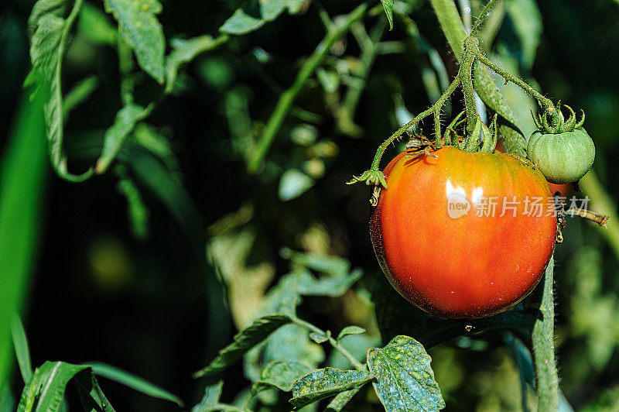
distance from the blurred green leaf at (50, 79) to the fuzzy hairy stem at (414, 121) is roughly 17.0 cm
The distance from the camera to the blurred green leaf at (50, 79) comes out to 41.4 cm.
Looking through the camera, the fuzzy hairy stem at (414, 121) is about 36.0 cm away.
